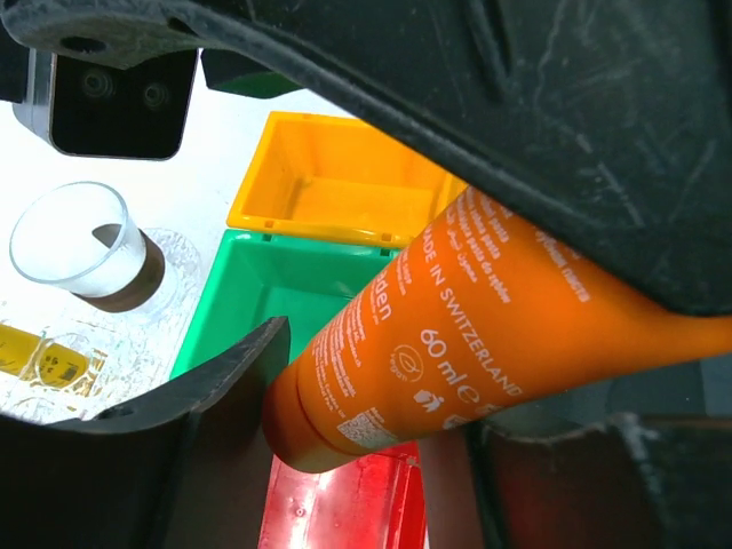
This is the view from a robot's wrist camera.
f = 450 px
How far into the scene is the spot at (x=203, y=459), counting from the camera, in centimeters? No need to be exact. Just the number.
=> 7
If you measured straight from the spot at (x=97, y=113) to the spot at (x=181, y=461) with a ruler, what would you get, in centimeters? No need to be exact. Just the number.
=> 11
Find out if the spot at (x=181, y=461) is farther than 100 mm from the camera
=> nope
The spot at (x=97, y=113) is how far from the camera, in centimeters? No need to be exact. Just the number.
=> 13
